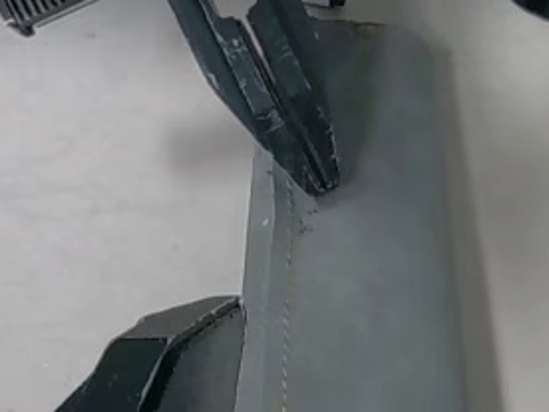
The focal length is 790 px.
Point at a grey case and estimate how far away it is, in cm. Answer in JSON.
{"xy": [353, 365], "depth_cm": 18.5}
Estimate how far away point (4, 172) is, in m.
0.249
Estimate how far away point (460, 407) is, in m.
0.186
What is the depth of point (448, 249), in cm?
21.2
